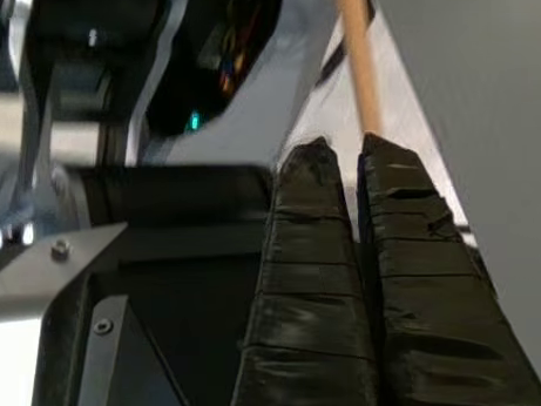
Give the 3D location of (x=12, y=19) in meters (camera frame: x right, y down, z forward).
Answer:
(-0.243, -0.172, 0.715)

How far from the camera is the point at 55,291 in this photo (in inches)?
16.20

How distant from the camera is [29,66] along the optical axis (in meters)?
0.749

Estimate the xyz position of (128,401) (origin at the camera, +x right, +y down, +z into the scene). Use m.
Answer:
(-0.082, 0.114, 0.437)

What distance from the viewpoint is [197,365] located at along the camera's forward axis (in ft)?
1.304

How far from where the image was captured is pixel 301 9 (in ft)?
2.433

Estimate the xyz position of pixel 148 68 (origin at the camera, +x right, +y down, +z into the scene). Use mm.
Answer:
(-128, -138, 791)

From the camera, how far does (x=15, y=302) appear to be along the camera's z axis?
0.399 m

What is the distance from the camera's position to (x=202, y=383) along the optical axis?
15.24 inches

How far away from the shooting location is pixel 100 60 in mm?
792

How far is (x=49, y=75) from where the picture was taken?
774 millimetres

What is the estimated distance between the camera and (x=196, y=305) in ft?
1.418

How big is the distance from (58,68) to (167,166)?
0.268 metres
